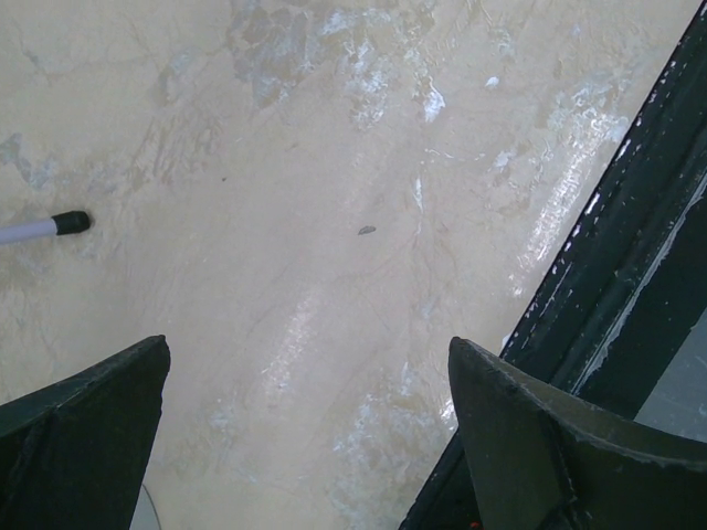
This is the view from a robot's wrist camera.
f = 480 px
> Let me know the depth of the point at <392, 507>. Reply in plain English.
In camera coordinates, the point at <392, 507> has a depth of 39.9 cm.
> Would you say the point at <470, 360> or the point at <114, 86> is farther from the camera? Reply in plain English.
In this photo, of the point at <470, 360> and the point at <114, 86>, the more distant one is the point at <114, 86>.
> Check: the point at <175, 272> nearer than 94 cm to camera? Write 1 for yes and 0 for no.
1
